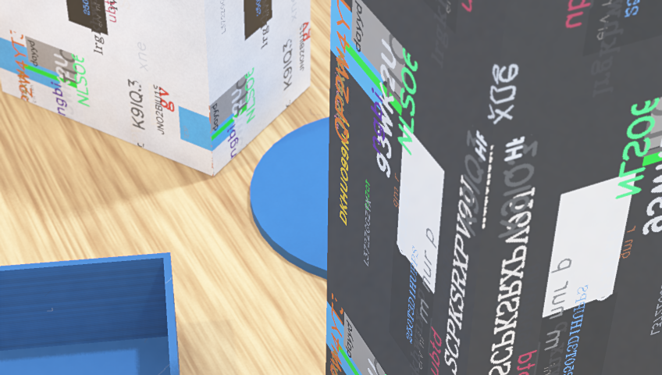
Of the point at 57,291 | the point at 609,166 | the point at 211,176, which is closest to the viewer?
the point at 609,166

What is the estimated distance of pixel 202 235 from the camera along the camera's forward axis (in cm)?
46.3

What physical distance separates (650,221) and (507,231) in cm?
3.9

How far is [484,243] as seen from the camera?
28.7cm

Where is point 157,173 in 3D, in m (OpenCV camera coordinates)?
(-0.061, -0.005, 0.488)

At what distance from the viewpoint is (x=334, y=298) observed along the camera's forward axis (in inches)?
15.10

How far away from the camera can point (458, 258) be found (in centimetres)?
29.9

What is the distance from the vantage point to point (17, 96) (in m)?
0.520

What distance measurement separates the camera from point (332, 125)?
1.145ft

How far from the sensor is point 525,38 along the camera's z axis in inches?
10.12

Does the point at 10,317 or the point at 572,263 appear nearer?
the point at 572,263

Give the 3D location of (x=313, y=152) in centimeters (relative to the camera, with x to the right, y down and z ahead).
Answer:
(-0.6, -1.2, 49.2)

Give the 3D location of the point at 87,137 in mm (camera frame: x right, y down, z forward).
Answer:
(-88, -18, 504)

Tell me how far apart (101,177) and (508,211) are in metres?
0.233

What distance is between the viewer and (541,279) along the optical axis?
30.3 centimetres

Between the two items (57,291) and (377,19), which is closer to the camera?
(377,19)

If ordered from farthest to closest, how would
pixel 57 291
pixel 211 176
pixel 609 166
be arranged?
pixel 211 176, pixel 57 291, pixel 609 166

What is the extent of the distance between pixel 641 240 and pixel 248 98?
0.209m

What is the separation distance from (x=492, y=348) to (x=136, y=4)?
0.665ft

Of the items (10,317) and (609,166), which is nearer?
(609,166)

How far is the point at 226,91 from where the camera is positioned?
47.3 cm

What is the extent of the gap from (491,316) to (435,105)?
4.9 cm

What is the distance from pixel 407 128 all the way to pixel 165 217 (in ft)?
0.594
